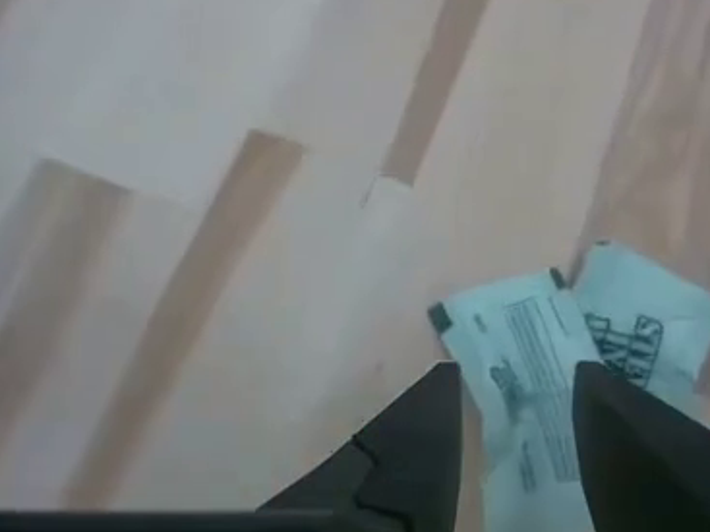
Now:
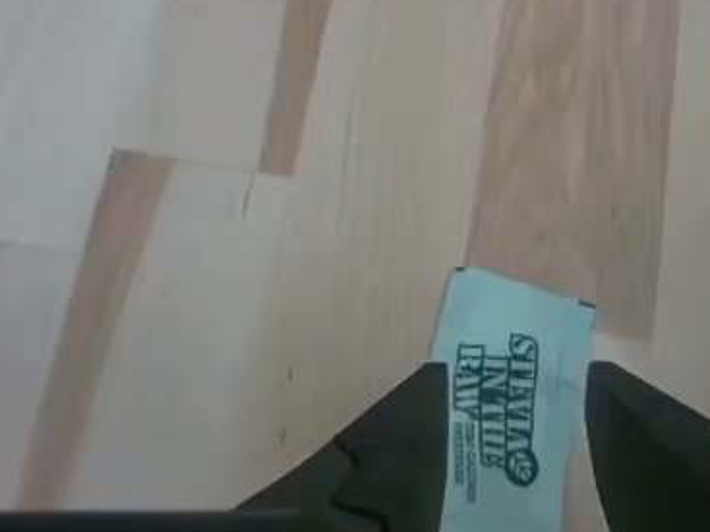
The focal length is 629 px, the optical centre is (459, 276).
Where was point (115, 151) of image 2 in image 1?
[251, 132]
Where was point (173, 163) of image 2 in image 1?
[304, 151]
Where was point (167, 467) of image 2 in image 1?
[244, 436]
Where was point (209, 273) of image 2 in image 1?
[319, 258]
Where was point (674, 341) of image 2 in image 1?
out of view
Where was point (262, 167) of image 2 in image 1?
[387, 169]
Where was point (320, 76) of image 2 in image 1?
[453, 100]
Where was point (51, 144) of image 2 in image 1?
[194, 114]
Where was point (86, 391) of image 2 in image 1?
[180, 347]
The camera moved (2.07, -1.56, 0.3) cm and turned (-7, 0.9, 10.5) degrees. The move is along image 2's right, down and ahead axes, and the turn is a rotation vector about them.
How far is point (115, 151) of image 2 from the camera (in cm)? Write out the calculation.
Same point in image 1: (251, 132)
Lens distortion: small
Corrected for the turn = (251, 132) rotated by (7, -0.9, -10.5) degrees = (202, 91)
Parallax in x = 202 - 115 = 87 px
Pixels from centre = 202 - 459 = -257 px
Depth = (focal length * move right - pixels from centre * move ahead) / parallax = (629 * 2.07 - (-257) * 0.3) / 87 = (1302.03 - (-77.1)) / 87 = 1379.13 / 87 = 15.9 cm
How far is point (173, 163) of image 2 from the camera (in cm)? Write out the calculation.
Same point in image 1: (304, 151)
Lens distortion: small
Corrected for the turn = (304, 151) rotated by (7, -0.9, -10.5) degrees = (261, 101)
Parallax in x = 261 - 173 = 88 px
Pixels from centre = 261 - 459 = -198 px
Depth = (focal length * move right - pixels from centre * move ahead) / parallax = (629 * 2.07 - (-198) * 0.3) / 88 = (1302.03 - (-59.4)) / 88 = 1361.43 / 88 = 15.5 cm
